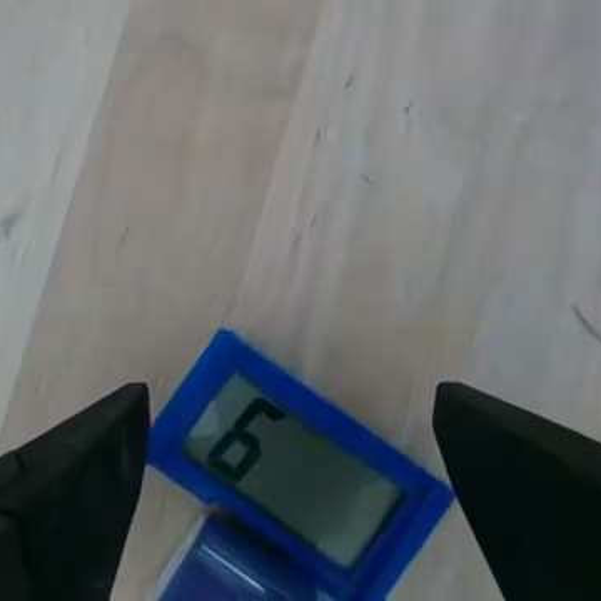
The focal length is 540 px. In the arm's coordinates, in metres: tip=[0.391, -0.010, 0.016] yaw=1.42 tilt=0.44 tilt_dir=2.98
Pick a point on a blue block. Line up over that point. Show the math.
Blue block: at (296, 471)
Going straight down, the gripper lands at: (286, 397)
Offset right in the picture: about 0.003 m
Offset up in the picture: about -0.017 m
Picture right, in the arm's axes = (cos(yaw), sin(yaw)) = (cos(1.42), sin(1.42)) = (0.150, 0.989)
Picture up, in the arm's axes = (-sin(yaw), cos(yaw)) = (-0.989, 0.150)
Move = offset right * picture right + offset up * picture up = 0.003 * (0.150, 0.989) + (-0.017) * (-0.989, 0.150) = (0.017, 0.000) m
Target = tip + move = (0.391, -0.010) + (0.017, 0.000) = (0.408, -0.010) m
Distance to move = sqrt(0.017^2 + 0.000^2) = 0.017 m
Already lined up (within 0.02 m)? 0.017 < 0.02, so yes
